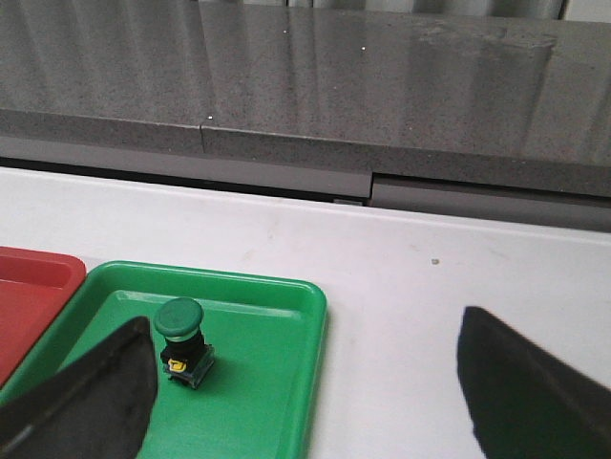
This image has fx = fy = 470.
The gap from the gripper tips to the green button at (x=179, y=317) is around 0.279 m.
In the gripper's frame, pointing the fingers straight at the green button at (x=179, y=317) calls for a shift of 0.101 m to the left and 0.133 m down.
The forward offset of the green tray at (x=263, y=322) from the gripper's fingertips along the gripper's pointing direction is 0.301 m.
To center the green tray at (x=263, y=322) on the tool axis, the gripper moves 0.041 m to the left and 0.188 m down.
